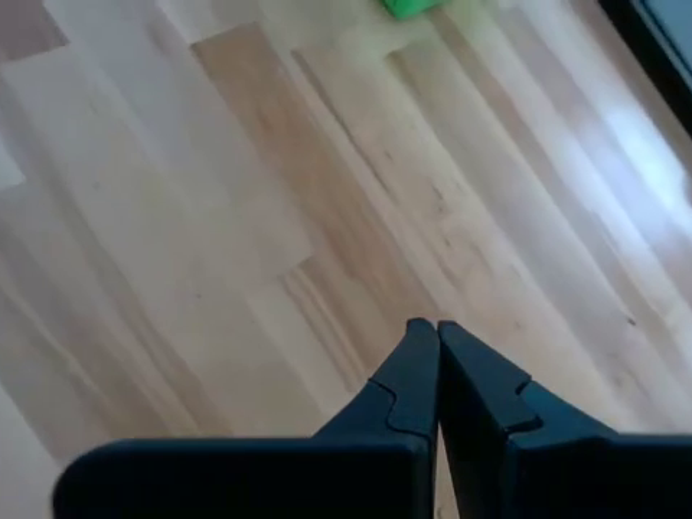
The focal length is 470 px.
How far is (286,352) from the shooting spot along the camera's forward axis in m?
0.211

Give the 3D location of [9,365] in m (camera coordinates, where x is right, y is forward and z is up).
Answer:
(-0.124, 0.186, -0.039)

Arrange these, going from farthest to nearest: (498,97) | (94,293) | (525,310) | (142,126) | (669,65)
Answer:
(669,65) > (498,97) > (525,310) > (142,126) > (94,293)

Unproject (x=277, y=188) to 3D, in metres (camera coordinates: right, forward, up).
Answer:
(-0.032, 0.228, 0.034)

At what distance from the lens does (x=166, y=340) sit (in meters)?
0.201

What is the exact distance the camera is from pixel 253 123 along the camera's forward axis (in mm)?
232

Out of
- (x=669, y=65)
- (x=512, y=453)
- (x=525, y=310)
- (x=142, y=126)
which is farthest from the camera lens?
(x=669, y=65)

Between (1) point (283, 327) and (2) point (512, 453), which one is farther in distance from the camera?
(1) point (283, 327)

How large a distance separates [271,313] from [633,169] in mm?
251

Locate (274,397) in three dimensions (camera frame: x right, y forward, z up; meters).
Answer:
(-0.030, 0.205, -0.059)

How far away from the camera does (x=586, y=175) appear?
0.279 metres

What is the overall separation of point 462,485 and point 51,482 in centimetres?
16.7

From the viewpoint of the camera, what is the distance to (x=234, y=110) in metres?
0.232

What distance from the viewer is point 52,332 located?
192 mm

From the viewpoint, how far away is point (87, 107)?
0.215m

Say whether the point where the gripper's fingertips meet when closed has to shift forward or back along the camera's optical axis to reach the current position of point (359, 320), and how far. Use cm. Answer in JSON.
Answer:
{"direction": "forward", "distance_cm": 11.5}

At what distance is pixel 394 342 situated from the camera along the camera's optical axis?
8.82 inches

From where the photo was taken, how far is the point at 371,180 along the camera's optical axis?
0.241 meters

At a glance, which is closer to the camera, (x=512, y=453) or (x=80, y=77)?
(x=512, y=453)

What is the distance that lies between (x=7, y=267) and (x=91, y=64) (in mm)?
95

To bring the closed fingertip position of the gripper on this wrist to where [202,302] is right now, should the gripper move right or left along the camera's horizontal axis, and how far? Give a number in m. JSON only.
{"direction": "left", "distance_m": 0.083}

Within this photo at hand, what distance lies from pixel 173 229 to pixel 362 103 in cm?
11.6

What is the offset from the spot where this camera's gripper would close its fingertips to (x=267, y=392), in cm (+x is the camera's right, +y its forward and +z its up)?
(-5.5, 9.8, -3.9)

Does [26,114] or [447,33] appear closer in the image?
[26,114]

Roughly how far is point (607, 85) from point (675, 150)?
0.223 ft

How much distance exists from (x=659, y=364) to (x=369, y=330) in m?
0.182

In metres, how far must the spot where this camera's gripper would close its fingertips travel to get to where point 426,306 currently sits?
0.126
